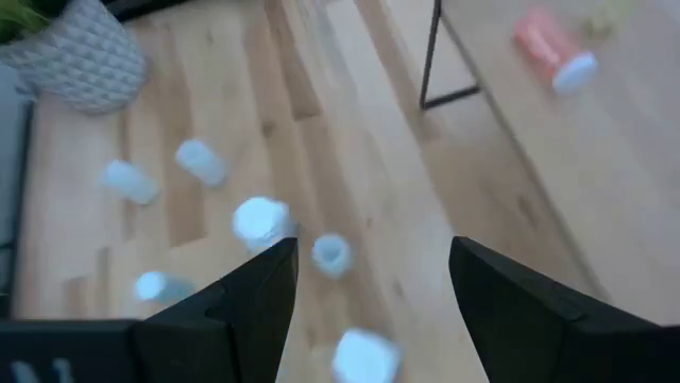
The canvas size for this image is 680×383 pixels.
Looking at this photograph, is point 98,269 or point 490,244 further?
point 98,269

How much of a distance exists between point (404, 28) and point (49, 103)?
53.7 cm

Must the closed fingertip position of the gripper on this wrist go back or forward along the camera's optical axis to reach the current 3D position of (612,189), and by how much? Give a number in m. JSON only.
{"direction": "forward", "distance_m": 0.104}

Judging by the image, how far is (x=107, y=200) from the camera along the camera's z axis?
1.419 ft

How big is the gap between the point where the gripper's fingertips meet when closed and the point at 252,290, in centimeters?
5.0

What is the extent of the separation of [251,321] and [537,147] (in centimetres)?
22.8

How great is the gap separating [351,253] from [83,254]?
1.061ft

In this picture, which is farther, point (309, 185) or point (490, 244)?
point (309, 185)

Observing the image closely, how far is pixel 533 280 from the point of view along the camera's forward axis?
0.07 meters

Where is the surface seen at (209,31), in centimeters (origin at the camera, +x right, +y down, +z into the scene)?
(-21.0, -25.2, 52.9)

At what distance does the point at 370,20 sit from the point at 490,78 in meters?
0.30

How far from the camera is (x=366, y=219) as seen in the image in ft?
1.25

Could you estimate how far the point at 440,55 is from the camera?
1.485ft

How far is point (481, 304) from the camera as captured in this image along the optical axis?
0.09 meters

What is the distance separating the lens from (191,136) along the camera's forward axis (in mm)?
455

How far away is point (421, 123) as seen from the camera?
0.42 meters

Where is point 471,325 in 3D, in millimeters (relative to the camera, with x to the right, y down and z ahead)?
(34, 35, 91)

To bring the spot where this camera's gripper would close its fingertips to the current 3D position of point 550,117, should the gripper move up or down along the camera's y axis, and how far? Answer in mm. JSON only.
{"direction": "up", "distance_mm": 72}

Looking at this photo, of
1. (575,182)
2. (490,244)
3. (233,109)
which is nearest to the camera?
(575,182)

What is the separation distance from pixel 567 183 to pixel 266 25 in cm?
46.9

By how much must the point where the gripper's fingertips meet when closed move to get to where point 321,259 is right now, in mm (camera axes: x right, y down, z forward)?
(-32, 40, 201)

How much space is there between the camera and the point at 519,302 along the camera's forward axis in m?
0.07

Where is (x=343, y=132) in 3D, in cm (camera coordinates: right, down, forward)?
(-0.2, -7.6, 42.7)

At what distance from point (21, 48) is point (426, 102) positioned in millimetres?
463

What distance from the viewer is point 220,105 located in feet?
1.54

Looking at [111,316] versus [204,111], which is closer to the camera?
[111,316]

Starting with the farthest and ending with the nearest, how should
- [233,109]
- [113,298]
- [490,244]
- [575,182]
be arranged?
[233,109], [113,298], [490,244], [575,182]
